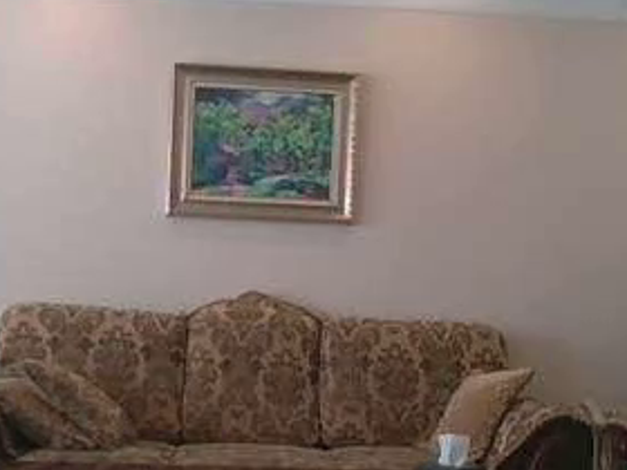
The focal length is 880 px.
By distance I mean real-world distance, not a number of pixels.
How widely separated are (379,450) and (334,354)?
421mm

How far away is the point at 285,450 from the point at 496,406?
792 millimetres

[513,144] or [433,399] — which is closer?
[433,399]

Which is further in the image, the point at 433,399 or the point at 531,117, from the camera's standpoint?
the point at 531,117

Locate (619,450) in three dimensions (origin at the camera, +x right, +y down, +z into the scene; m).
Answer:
(0.957, 0.680, 2.721)

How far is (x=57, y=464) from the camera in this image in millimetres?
2304

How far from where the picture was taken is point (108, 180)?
146.69 inches

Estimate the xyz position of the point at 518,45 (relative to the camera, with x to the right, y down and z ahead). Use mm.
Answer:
(882, -809, 3946)

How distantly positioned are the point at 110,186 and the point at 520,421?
1936mm

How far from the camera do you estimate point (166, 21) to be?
3.814 meters

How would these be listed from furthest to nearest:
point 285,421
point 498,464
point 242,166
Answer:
point 242,166, point 285,421, point 498,464

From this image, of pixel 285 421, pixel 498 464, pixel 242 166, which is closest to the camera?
pixel 498 464

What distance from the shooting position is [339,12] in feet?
12.759

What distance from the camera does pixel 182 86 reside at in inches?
148.54

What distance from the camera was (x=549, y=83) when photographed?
3938 millimetres

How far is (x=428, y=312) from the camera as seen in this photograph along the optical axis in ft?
12.430

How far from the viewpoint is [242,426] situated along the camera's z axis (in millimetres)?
3319

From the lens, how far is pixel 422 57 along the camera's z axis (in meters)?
3.901

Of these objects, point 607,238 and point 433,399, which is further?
point 607,238

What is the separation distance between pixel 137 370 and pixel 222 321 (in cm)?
38.7

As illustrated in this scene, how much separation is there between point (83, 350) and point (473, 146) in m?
1.854

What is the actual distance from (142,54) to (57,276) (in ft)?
3.291

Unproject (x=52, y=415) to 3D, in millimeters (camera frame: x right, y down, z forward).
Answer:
(-864, 596, 2828)
